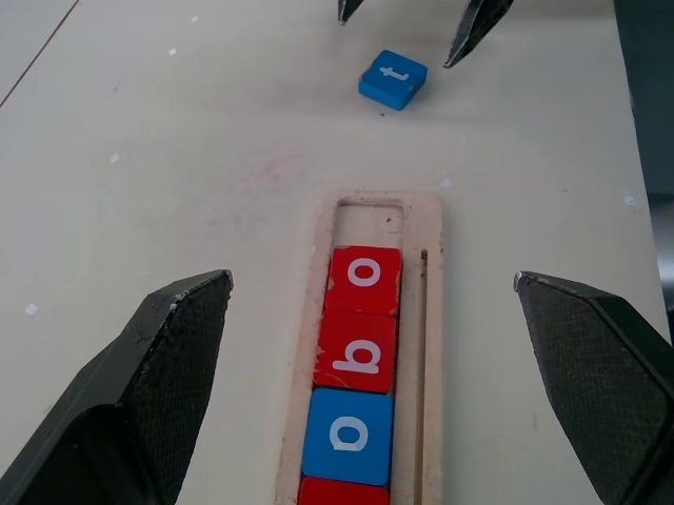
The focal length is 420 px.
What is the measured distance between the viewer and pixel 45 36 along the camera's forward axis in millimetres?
295

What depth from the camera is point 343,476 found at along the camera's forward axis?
5.70 inches

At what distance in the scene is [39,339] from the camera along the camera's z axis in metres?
0.19

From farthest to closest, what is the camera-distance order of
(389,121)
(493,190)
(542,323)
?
(389,121), (493,190), (542,323)

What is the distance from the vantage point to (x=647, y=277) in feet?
0.58

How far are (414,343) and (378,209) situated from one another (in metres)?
0.07

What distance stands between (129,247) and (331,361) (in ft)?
0.40

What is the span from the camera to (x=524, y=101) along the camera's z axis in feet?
0.75

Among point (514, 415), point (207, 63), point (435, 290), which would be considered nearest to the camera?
point (514, 415)

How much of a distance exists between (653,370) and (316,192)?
17.2 cm

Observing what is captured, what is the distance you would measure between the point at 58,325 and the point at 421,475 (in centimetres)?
17.3

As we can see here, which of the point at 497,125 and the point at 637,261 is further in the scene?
the point at 497,125

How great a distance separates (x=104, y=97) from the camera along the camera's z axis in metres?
0.26

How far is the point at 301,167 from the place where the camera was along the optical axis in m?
0.22

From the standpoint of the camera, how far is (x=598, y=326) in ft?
0.23

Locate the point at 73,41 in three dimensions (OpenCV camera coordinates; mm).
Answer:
(-185, -149, 289)

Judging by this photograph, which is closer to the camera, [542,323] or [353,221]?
[542,323]

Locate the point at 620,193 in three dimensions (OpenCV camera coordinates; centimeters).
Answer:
(13.8, -2.9, 19.9)

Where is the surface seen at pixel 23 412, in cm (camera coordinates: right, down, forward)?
(-13.4, 6.9, 17.6)

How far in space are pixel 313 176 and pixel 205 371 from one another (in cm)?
15.2

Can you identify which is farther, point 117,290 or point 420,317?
point 117,290

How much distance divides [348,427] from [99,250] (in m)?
0.15

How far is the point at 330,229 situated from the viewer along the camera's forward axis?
20.0 cm
